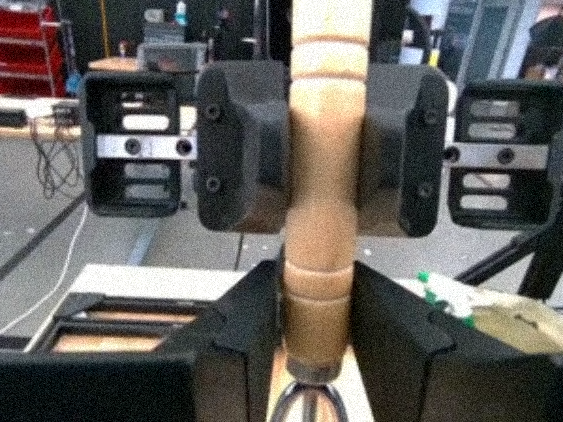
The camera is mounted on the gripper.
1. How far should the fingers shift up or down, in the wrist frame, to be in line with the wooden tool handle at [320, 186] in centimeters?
up by 3.2 centimetres
